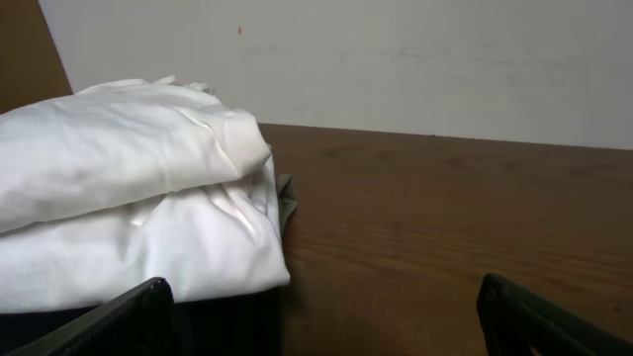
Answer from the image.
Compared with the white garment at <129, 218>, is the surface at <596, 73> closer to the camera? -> No
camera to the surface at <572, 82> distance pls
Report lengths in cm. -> 54.0 centimeters
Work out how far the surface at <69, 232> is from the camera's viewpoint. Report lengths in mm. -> 169 millimeters
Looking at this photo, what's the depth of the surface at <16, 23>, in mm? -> 585 millimeters
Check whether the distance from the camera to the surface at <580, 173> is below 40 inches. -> Yes
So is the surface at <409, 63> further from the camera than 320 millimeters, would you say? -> Yes
